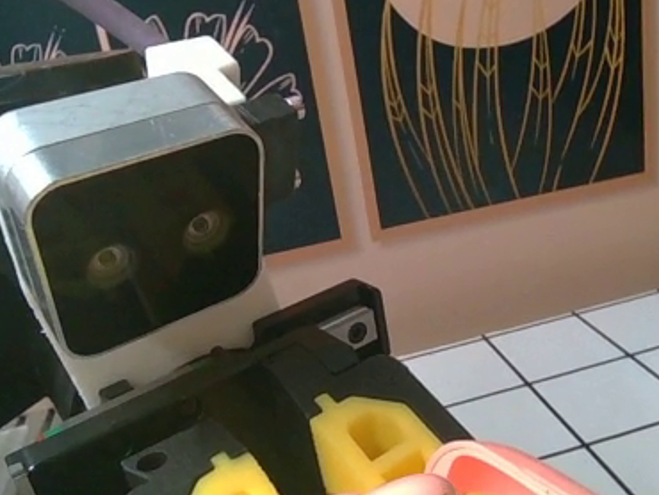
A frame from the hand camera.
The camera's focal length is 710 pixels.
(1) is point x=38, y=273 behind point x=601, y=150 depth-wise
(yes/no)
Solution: No.
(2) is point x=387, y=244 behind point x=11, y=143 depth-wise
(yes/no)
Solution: Yes.
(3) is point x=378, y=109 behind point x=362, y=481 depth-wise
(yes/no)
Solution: Yes.
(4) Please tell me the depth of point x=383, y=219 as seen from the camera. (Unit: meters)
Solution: 0.732 metres.
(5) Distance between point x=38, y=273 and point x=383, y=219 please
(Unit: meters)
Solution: 0.626 metres.
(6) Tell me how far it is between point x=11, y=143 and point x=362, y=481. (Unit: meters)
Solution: 0.083 metres.
